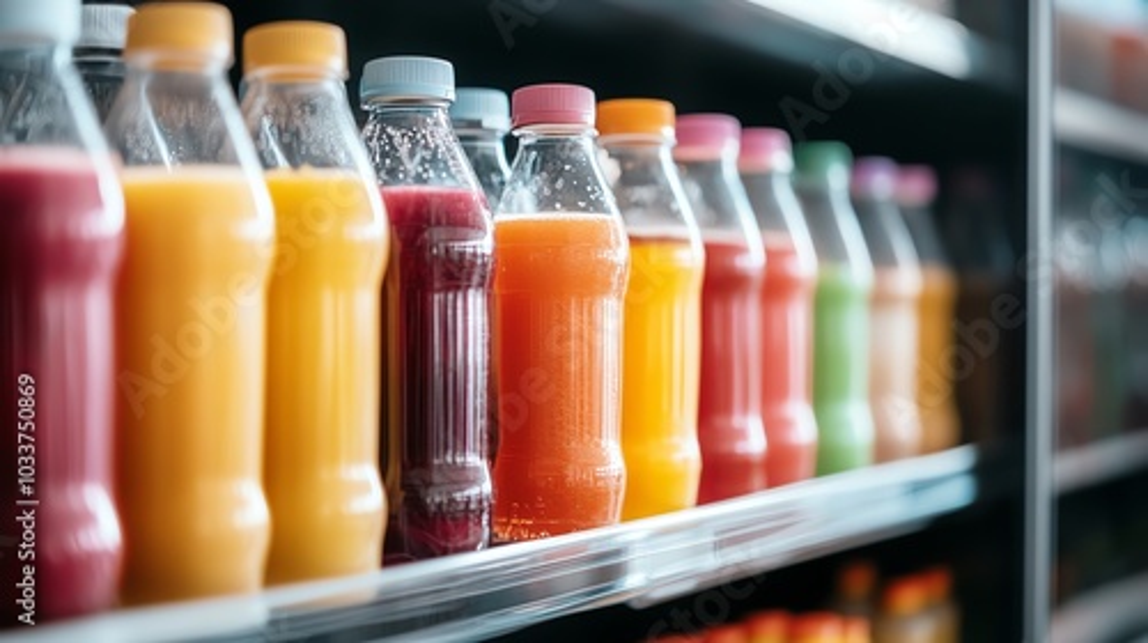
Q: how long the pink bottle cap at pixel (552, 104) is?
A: The physical length of the pink bottle cap at pixel (552, 104) comes to roughly 0.036 m.
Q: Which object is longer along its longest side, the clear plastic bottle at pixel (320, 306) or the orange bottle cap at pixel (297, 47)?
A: By real-world size, the winner out of the clear plastic bottle at pixel (320, 306) and the orange bottle cap at pixel (297, 47) is the clear plastic bottle.
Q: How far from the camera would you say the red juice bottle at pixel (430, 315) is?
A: The distance between the lens and the red juice bottle at pixel (430, 315) is 0.827 m.
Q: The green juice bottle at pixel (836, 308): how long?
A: Taking its longest dimension, the green juice bottle at pixel (836, 308) measures about 0.182 m.
